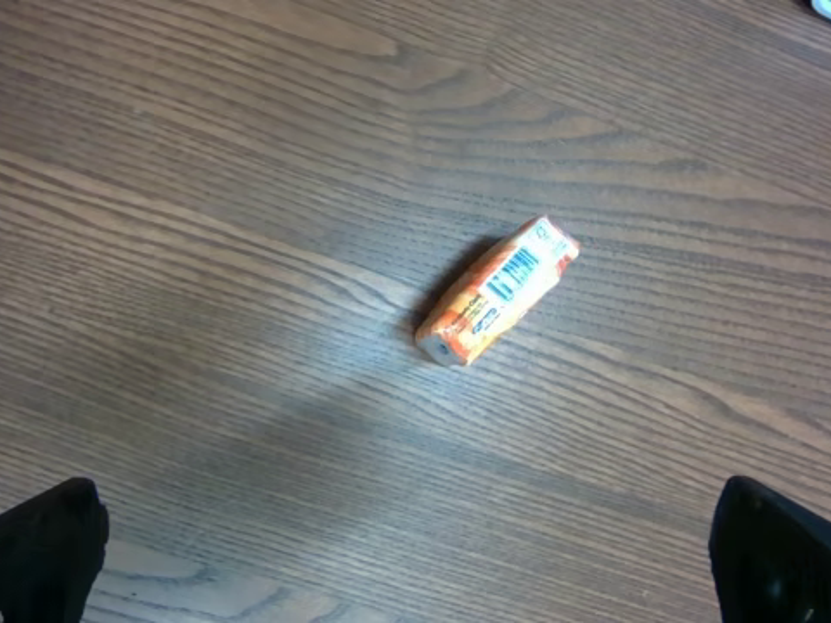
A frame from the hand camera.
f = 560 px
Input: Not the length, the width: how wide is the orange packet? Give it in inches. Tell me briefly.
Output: roughly 1.2 inches
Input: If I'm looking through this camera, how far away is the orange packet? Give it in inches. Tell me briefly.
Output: The orange packet sits about 9.7 inches away.
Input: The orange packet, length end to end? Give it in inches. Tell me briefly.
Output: 3.2 inches or so.
